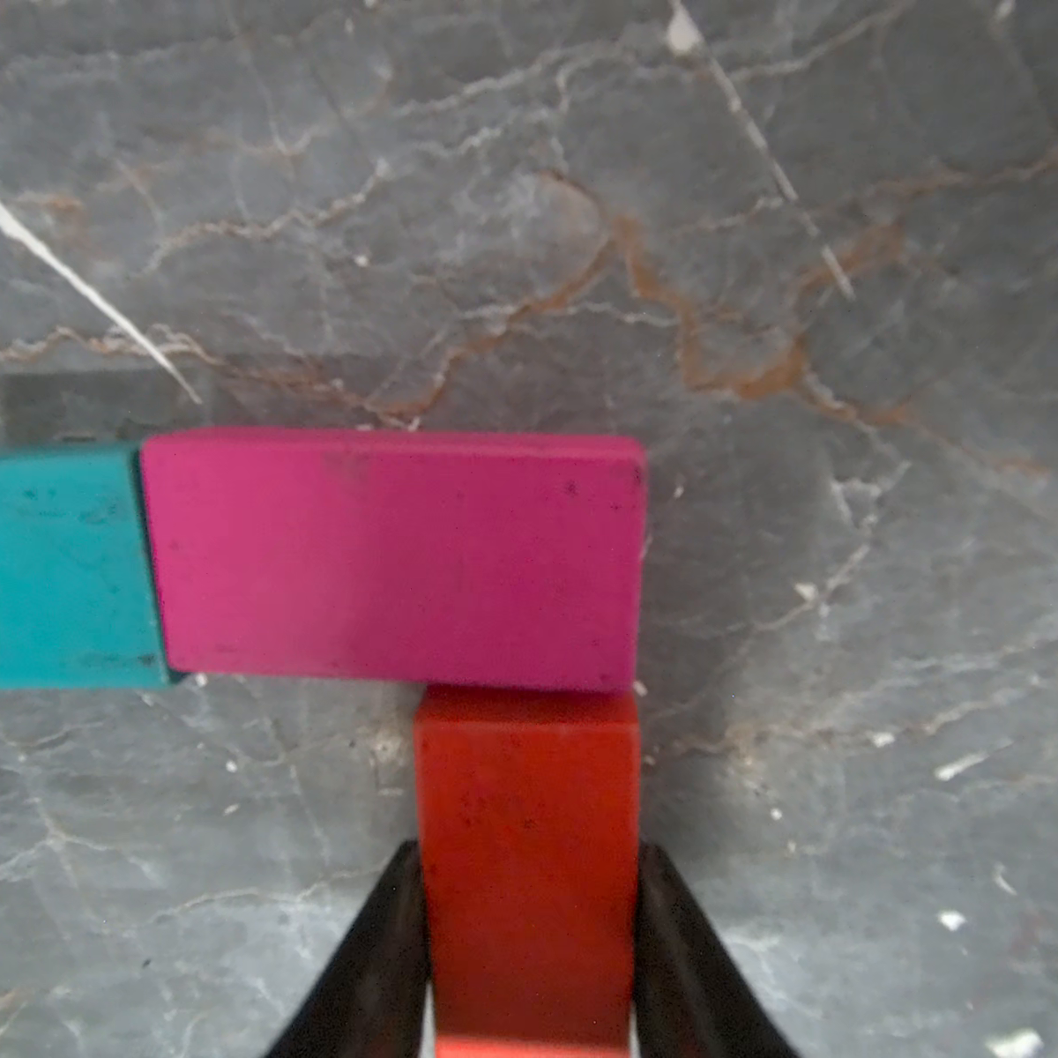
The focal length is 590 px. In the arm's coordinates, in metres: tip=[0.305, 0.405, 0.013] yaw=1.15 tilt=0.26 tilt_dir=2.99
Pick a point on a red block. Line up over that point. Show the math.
Red block: pixel (523, 758)
Spot straight below the gripper: (545, 868)
Gap right in the picture ≈ -0.002 m
Gap up in the picture ≈ 0.027 m
Picture right, in the arm's axes = (cos(yaw), sin(yaw)) = (cos(1.15), sin(1.15)) = (0.408, 0.913)
Picture up, in the arm's axes = (-sin(yaw), cos(yaw)) = (-0.913, 0.408)
Move = gap right * picture right + gap up * picture up = -0.002 * (0.408, 0.913) + 0.027 * (-0.913, 0.408) = (-0.025, 0.009) m
Target = tip + move = (0.305, 0.405) + (-0.025, 0.009) = (0.280, 0.414) m
Distance to move = sqrt((-0.025)^2 + 0.009^2) = 0.027 m
Already lined up (within 0.02 m)? 0.027 >= 0.02, so no
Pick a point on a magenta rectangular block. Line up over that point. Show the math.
Magenta rectangular block: pixel (358, 556)
Spot straight below the gripper: (545, 868)
Gap right in the picture ≈ -0.022 m
Gap up in the picture ≈ 0.052 m
Picture right, in the arm's axes = (cos(yaw), sin(yaw)) = (cos(1.15), sin(1.15)) = (0.408, 0.913)
Picture up, in the arm's axes = (-sin(yaw), cos(yaw)) = (-0.913, 0.408)
Move = gap right * picture right + gap up * picture up = -0.022 * (0.408, 0.913) + 0.052 * (-0.913, 0.408) = (-0.056, 0.001) m
Target = tip + move = (0.305, 0.405) + (-0.056, 0.001) = (0.249, 0.406) m
Distance to move = sqrt((-0.056)^2 + 0.001^2) = 0.056 m
Already lined up (within 0.02 m)? 0.056 >= 0.02, so no
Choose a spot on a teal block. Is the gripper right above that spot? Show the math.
Teal block: pixel (29, 523)
Spot straight below the gripper: (545, 868)
Gap right in the picture ≈ -0.064 m
Gap up in the picture ≈ 0.055 m
Picture right, in the arm's axes = (cos(yaw), sin(yaw)) = (cos(1.15), sin(1.15)) = (0.408, 0.913)
Picture up, in the arm's axes = (-sin(yaw), cos(yaw)) = (-0.913, 0.408)
Move = gap right * picture right + gap up * picture up = -0.064 * (0.408, 0.913) + 0.055 * (-0.913, 0.408) = (-0.076, -0.036) m
Target = tip + move = (0.305, 0.405) + (-0.076, -0.036) = (0.229, 0.369) m
Distance to move = sqrt((-0.076)^2 + (-0.036)^2) = 0.084 m
Lined up (within 0.02 m)? 0.084 >= 0.02, so no
